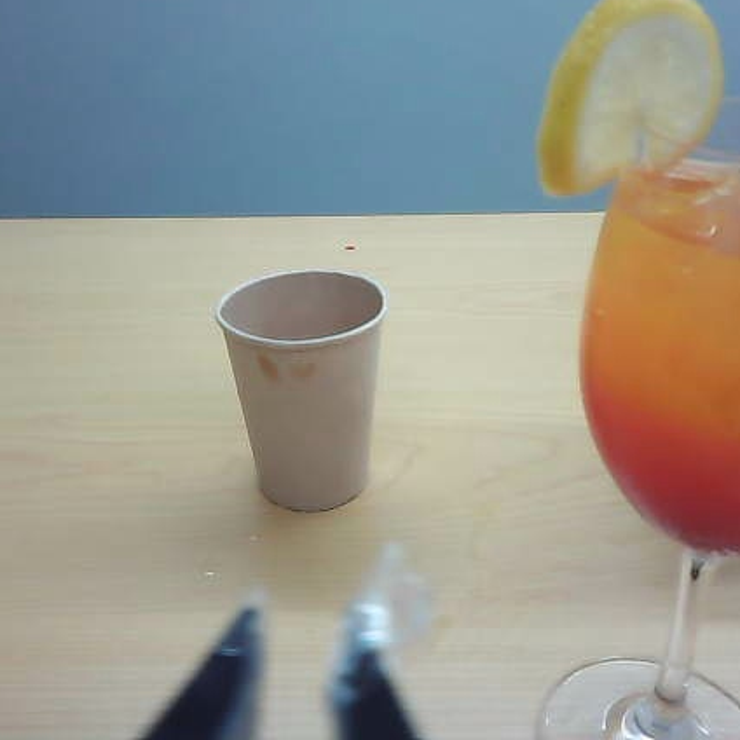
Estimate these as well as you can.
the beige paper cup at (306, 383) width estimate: 6.1 cm
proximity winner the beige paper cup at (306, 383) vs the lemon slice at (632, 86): the lemon slice
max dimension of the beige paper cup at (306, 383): 11.0 cm
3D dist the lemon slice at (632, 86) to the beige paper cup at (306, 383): 19.1 cm
